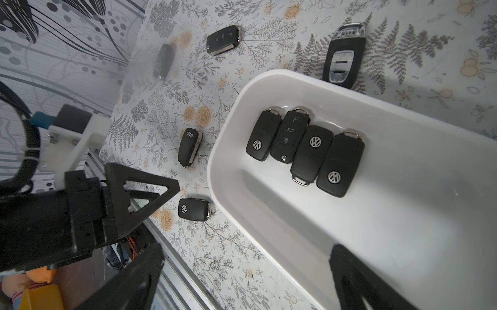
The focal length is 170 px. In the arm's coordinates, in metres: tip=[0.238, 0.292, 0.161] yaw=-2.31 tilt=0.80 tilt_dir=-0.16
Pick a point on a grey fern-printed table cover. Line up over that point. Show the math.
Grey fern-printed table cover: at (428, 67)
Going straight down, the gripper lands at: (303, 218)
Gap right in the picture ≈ 0.132 m
Gap up in the picture ≈ 0.149 m
Picture right, in the arm's axes = (cos(yaw), sin(yaw)) = (cos(-2.31), sin(-2.31)) = (-0.674, -0.739)
Picture up, in the arm's axes = (-sin(yaw), cos(yaw)) = (0.739, -0.674)
Move = gap right × picture right + gap up × picture up = 0.132 × (-0.674, -0.739) + 0.149 × (0.739, -0.674) = (0.021, -0.198) m
Goal = tip + move = (0.238, 0.292) + (0.021, -0.198) = (0.259, 0.094) m
Length of the move = √(0.021² + (-0.198)²) = 0.199 m
Lined up before the move (within 0.02 m)? 0.199 ≥ 0.02, so no
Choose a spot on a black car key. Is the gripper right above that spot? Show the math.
Black car key: at (342, 158)
Going straight down, the gripper lands at: (303, 218)
Gap right in the picture ≈ 0.048 m
Gap up in the picture ≈ 0.064 m
Picture right, in the arm's axes = (cos(yaw), sin(yaw)) = (cos(-2.31), sin(-2.31)) = (-0.674, -0.739)
Picture up, in the arm's axes = (-sin(yaw), cos(yaw)) = (0.739, -0.674)
Move = gap right × picture right + gap up × picture up = 0.048 × (-0.674, -0.739) + 0.064 × (0.739, -0.674) = (0.015, -0.079) m
Goal = tip + move = (0.238, 0.292) + (0.015, -0.079) = (0.253, 0.213) m
Length of the move = √(0.015² + (-0.079)²) = 0.080 m
Lined up (within 0.02 m)? 0.080 ≥ 0.02, so no
